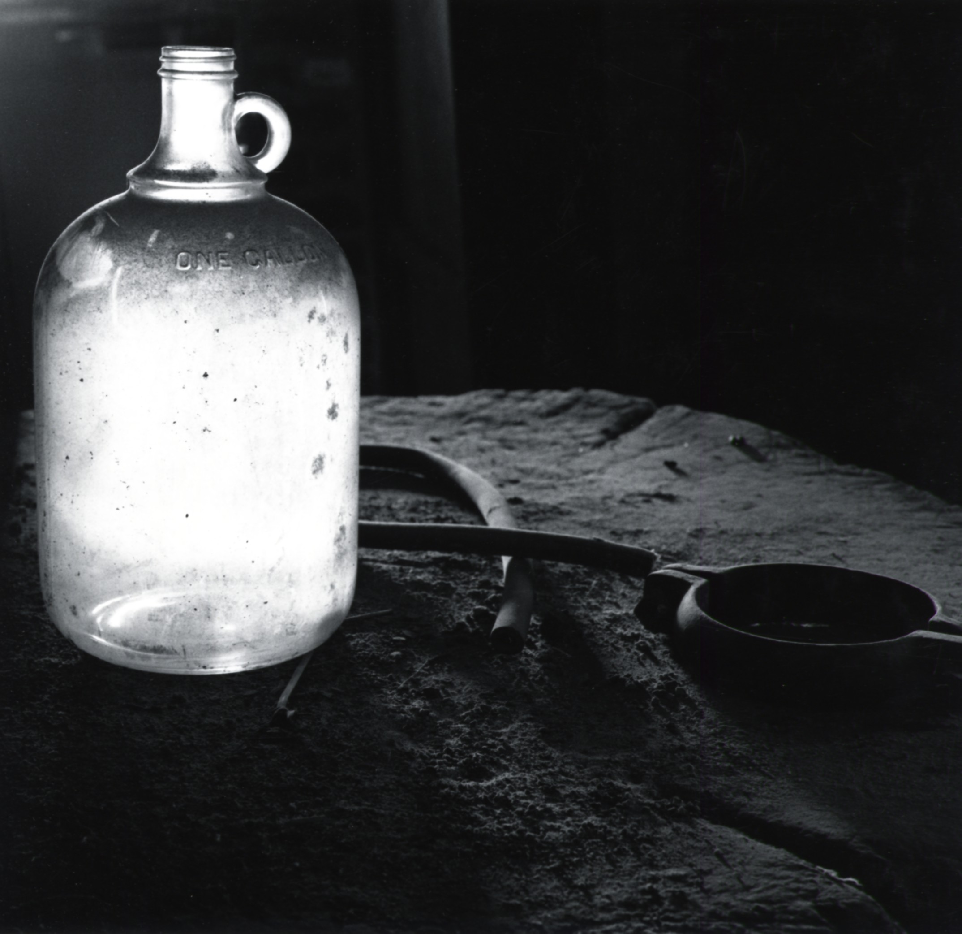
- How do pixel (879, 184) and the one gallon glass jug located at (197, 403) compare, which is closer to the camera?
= one gallon glass jug located at (197, 403)
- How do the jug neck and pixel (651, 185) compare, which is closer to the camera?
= jug neck
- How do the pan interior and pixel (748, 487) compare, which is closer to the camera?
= pan interior
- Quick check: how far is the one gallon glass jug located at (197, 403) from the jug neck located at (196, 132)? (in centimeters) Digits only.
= 12.8
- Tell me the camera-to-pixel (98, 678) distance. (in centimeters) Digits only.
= 92.3
